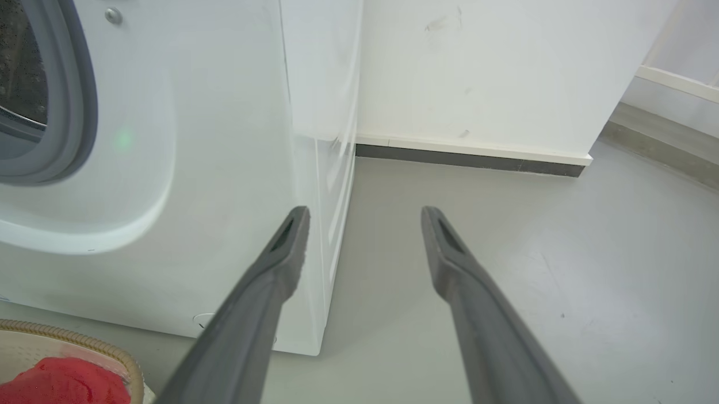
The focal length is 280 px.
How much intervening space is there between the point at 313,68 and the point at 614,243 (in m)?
0.810

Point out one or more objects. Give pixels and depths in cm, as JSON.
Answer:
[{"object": "washing machine", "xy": [224, 138], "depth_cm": 17.8}, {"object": "dark baseboard", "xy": [471, 158], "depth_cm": 82.7}]

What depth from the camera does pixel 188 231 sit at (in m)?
0.247

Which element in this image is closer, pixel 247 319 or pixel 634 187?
pixel 247 319

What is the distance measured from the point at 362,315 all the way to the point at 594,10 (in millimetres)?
774

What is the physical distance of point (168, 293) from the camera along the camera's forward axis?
33.6 cm

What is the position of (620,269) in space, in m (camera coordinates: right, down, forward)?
(0.577, 0.150, 0.603)

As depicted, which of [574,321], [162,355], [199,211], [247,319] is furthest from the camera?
[574,321]

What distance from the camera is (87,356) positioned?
321mm

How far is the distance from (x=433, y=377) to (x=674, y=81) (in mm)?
1404

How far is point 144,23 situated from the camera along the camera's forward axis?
0.499 feet

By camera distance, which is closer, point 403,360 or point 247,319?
point 247,319

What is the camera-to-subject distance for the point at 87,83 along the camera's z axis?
0.183m

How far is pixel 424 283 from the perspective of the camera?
562 mm

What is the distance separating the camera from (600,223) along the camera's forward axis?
703 millimetres

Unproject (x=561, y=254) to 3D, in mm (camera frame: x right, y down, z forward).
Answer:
(453, 118, 626)

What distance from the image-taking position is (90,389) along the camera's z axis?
31.7 centimetres

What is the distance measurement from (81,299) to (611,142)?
152.2 centimetres
